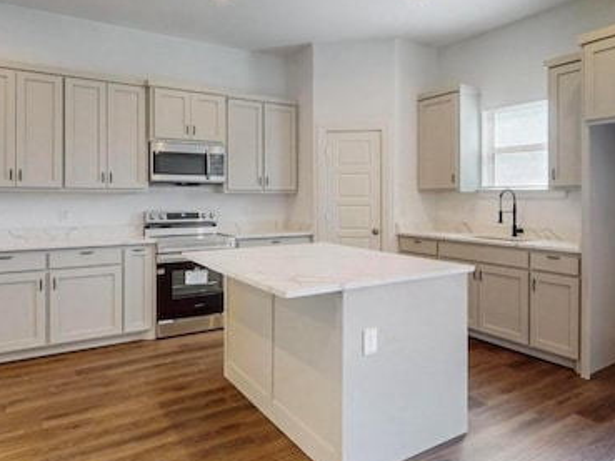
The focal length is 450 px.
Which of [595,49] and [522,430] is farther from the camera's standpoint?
[595,49]

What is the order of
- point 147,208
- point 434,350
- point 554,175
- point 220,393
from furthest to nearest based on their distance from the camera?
point 147,208 > point 554,175 > point 220,393 > point 434,350

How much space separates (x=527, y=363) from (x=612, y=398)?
66 cm

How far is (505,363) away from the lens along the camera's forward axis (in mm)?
3647

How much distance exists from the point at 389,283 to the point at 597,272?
6.93 ft

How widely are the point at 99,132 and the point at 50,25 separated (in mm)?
1100

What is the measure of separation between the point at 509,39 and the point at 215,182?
3225mm

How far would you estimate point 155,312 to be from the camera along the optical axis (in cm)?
408

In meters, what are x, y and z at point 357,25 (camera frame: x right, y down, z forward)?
(0.49, -2.04, 4.35)

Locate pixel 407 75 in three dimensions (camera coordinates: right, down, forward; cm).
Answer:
(108, -170, 485)

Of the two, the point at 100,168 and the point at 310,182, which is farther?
the point at 310,182

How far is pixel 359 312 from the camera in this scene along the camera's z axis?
2.11 meters

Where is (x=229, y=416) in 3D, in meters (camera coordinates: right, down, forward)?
(-0.47, 1.08, 2.71)

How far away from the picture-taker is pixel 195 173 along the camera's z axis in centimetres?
449

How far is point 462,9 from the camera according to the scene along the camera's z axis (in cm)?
399

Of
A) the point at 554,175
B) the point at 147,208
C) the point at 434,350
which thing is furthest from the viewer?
the point at 147,208

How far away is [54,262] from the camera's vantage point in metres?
3.57

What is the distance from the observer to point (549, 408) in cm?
289

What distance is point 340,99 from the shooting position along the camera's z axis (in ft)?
16.0

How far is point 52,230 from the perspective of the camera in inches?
161

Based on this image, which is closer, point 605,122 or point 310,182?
point 605,122

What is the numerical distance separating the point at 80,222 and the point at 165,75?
5.66ft

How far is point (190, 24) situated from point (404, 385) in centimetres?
374
